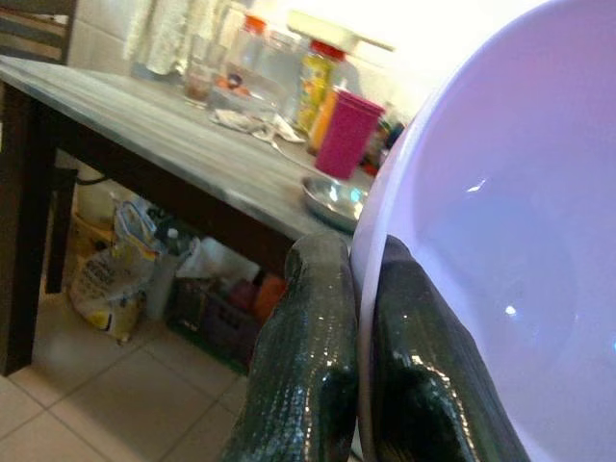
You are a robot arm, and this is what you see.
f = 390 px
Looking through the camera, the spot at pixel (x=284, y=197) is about 56 centimetres away.
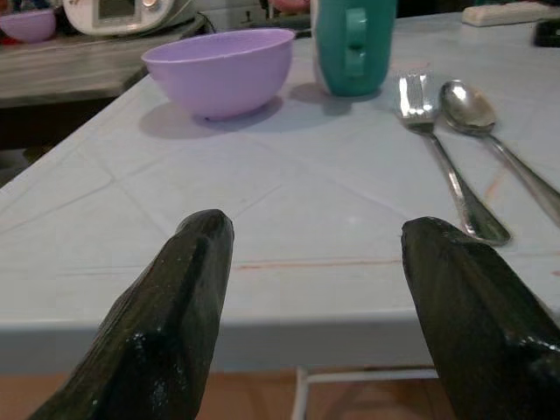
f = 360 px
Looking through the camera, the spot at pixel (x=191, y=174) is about 27 centimetres away.
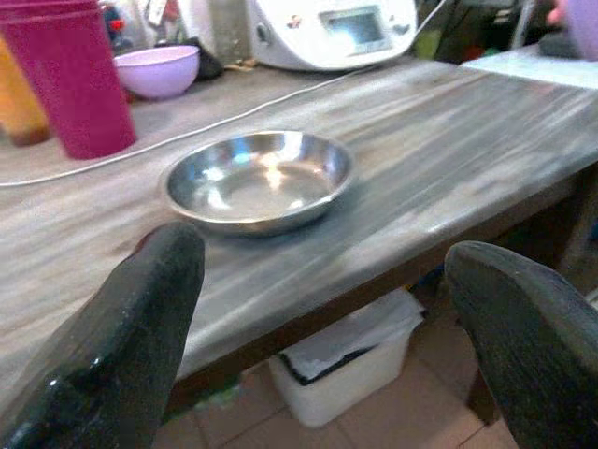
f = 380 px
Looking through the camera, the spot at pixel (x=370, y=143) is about 40 centimetres away.
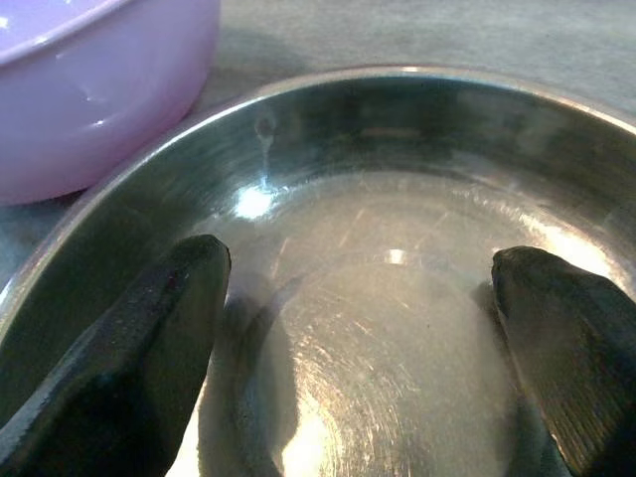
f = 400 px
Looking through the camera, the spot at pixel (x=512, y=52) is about 16 centimetres away.
